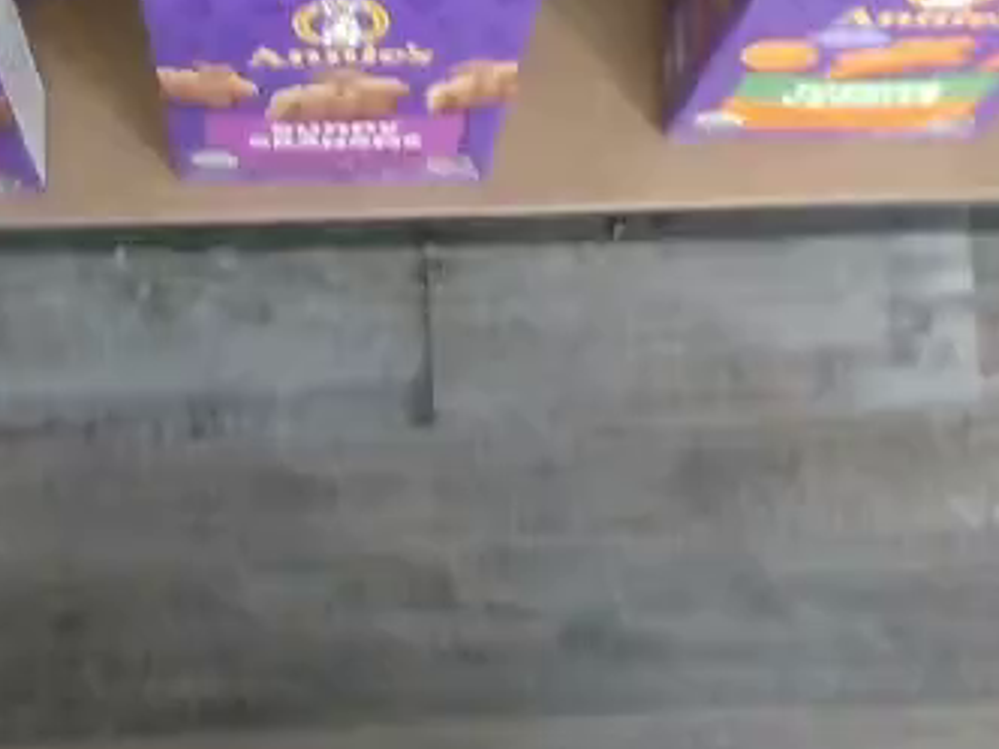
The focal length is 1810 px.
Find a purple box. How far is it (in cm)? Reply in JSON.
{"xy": [341, 28], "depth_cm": 65.3}
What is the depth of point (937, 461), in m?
0.88
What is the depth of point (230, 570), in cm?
86.5
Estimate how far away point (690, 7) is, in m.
0.76
